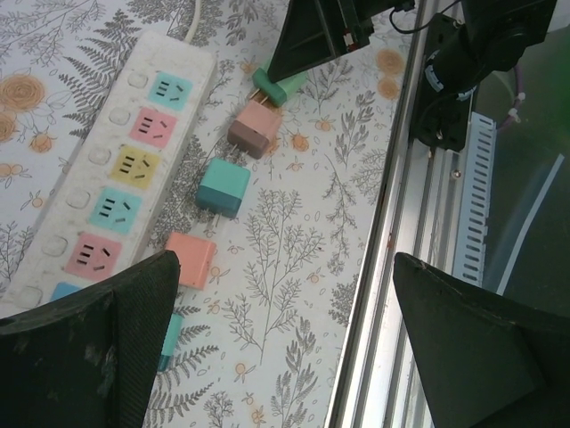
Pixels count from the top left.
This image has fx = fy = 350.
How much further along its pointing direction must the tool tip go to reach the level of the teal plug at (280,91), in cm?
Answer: 25.1 cm.
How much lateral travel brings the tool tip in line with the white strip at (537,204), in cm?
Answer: 31.6 cm to the right to line up with the white strip at (537,204).
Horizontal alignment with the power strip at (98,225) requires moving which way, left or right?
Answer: Left, that's it.
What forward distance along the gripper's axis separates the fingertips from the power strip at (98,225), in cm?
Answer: Around 9.5 cm forward.
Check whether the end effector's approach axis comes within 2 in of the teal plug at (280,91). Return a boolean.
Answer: False
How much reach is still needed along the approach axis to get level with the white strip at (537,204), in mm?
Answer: About 210 mm, forward only.
